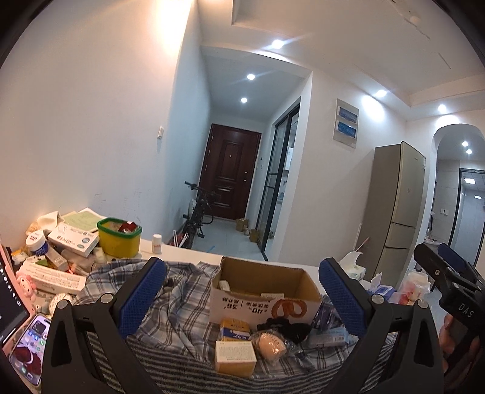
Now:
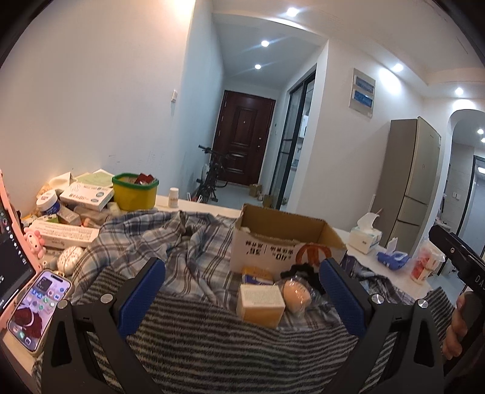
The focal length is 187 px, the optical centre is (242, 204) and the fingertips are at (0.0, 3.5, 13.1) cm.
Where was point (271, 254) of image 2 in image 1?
[248, 308]
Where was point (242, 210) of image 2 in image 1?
[220, 264]
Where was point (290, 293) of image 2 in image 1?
[265, 345]
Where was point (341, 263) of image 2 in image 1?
[317, 313]
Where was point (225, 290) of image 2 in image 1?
[204, 342]
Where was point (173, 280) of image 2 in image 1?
[157, 331]
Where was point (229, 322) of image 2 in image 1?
[205, 374]
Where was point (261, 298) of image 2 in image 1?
[234, 354]
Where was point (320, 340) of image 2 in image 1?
[294, 386]
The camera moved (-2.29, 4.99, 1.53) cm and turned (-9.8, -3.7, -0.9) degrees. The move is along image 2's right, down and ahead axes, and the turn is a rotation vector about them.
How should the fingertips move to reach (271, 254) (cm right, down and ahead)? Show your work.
Same point in image 1: (248, 308)
Lens distortion: too large to triangulate
Depth by eye ≈ 31.6 cm
Right of the camera ≈ 5.2 cm
Down from the camera ≈ 8.6 cm
Offset = (right, down, depth) - fingertips = (5.2, 8.6, 31.6) - (0.0, 3.5, 13.1) = (5.2, 5.1, 18.5) cm
Would closing now pinch that exact spot? no
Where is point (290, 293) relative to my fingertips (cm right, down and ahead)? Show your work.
Same point in image 1: (265, 345)
Lens distortion: too large to triangulate
Depth by eye ≈ 25.3 cm
Right of the camera ≈ 7.4 cm
Down from the camera ≈ 13.4 cm
Offset = (right, down, depth) - fingertips = (7.4, 13.4, 25.3) - (0.0, 3.5, 13.1) = (7.4, 9.9, 12.2) cm
Would closing now pinch that exact spot? no
